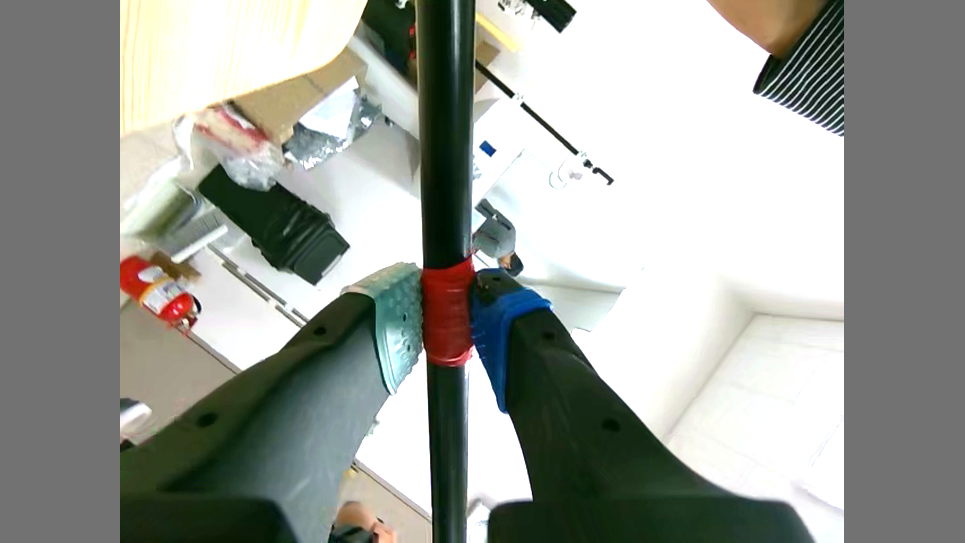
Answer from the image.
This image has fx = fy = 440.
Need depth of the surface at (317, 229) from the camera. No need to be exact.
That's 1.9 m.
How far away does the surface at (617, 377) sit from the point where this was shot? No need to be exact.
That's 2.4 m.
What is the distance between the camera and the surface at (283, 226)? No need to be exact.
Its depth is about 1.9 m.
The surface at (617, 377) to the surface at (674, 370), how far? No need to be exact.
Roughly 0.3 m.
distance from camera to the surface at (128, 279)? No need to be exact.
The camera is 1.7 m from the surface at (128, 279).
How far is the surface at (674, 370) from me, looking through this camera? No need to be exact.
Approximately 2.4 m.
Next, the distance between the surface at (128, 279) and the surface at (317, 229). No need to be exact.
Close to 0.8 m.
